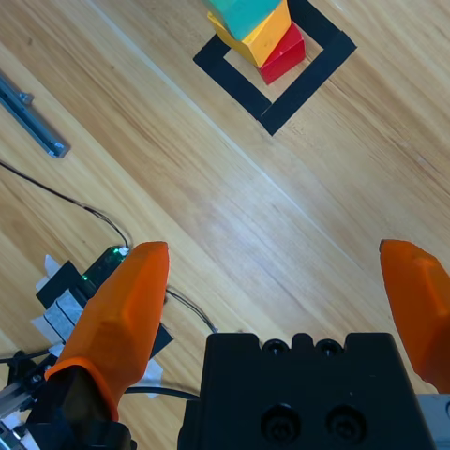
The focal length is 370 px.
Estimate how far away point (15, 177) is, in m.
0.37
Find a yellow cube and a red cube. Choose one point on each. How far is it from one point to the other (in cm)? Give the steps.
Yellow cube: pixel (257, 46), depth ≈ 25.5 cm
Red cube: pixel (289, 53), depth ≈ 28.6 cm
Difference across the image ≈ 2.6 cm
Depth difference = 28.6 - 25.5 = 3.1 cm
Straight-line distance = √(difference across the image² + depth difference²) = √(2.6² + 3.1²) = 4.0 cm
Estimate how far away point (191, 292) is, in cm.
35.2
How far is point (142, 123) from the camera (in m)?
0.34
